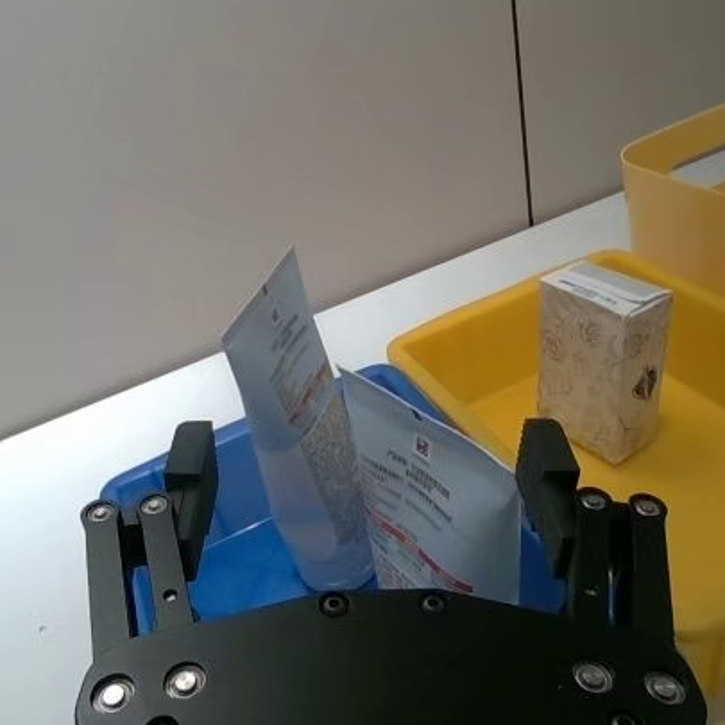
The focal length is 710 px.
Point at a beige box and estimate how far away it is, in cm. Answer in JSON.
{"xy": [604, 321], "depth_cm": 34.6}
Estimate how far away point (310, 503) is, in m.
0.29
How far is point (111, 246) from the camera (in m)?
0.50
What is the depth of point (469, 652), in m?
0.11
